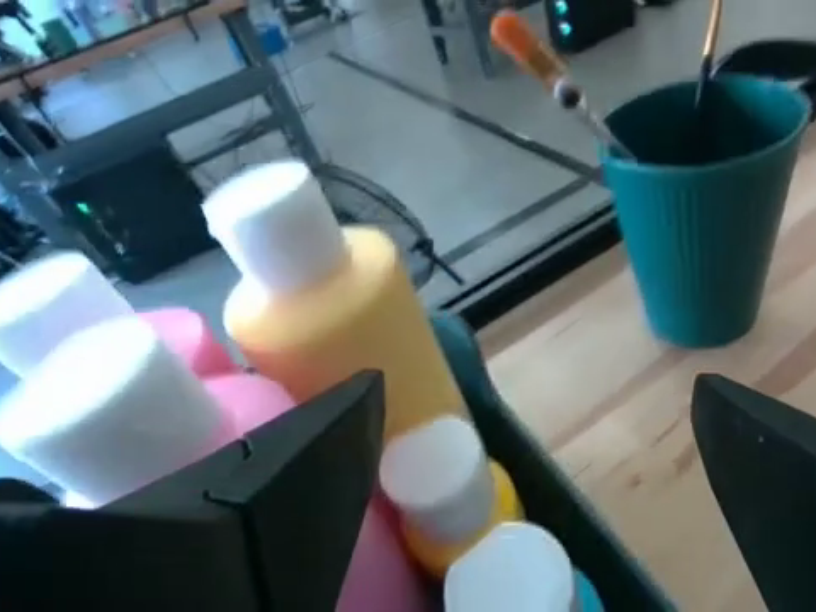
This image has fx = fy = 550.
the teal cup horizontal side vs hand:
right
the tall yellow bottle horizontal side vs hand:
left
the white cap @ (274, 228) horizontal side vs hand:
left
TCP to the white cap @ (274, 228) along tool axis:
26 mm
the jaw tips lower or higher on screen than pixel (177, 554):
higher
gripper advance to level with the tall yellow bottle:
25 mm
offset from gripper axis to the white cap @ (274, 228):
59 mm to the left, then 30 mm up
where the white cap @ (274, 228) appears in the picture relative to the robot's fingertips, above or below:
above
